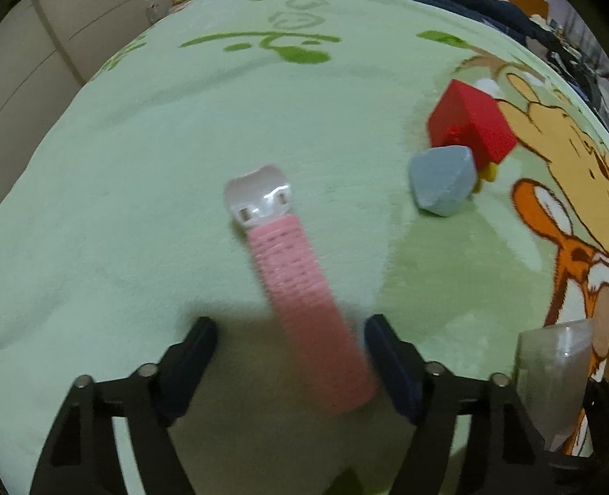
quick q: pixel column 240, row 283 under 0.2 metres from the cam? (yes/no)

Yes

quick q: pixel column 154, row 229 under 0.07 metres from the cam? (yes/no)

No

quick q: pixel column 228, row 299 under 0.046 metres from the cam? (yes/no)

No

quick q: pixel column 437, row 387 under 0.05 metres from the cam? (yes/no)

No

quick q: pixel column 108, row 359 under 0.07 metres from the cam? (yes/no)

No

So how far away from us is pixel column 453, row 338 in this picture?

101 millimetres

